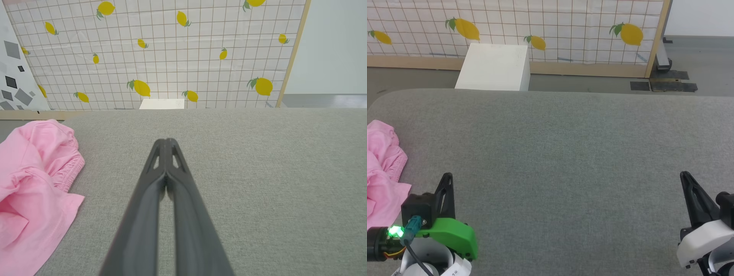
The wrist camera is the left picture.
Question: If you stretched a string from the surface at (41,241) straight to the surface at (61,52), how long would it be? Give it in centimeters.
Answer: 89 cm

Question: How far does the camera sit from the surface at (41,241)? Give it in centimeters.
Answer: 19 cm

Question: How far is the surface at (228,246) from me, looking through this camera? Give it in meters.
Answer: 0.21 m

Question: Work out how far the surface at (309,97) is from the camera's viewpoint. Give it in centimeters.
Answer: 113 cm

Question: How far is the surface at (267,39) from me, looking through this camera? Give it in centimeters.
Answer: 78 cm

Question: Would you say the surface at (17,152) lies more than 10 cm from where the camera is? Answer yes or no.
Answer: Yes

